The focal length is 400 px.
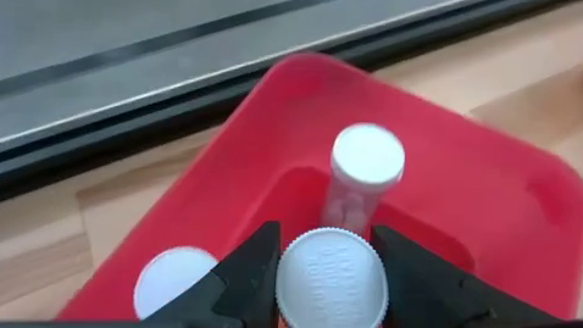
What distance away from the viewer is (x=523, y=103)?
25.3 centimetres

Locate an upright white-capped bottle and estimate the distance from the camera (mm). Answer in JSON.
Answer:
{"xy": [367, 157], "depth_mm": 142}

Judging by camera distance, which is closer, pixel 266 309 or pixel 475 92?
pixel 266 309

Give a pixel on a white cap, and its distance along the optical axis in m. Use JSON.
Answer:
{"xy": [332, 289], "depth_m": 0.090}

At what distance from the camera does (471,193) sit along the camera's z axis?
169 mm

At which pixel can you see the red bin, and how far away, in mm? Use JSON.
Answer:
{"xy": [507, 192], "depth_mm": 157}

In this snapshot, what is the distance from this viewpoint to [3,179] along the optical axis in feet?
0.613

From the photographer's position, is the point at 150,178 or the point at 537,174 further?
the point at 150,178

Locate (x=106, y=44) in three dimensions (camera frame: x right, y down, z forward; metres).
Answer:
(-0.679, -0.439, 1.450)

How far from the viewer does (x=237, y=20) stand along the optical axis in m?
1.566

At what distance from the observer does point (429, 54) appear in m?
0.273

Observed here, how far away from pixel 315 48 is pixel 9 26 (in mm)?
1703

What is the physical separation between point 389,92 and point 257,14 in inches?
61.34

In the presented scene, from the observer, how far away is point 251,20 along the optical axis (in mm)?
1574

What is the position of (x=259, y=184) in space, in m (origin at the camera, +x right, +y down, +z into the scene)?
(-0.016, 0.010, 0.196)

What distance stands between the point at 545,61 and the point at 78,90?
137.9 centimetres

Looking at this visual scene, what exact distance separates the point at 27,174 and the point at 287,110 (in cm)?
13.1

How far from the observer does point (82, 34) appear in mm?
1474

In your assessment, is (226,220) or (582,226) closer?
(582,226)

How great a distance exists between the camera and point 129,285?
117 millimetres
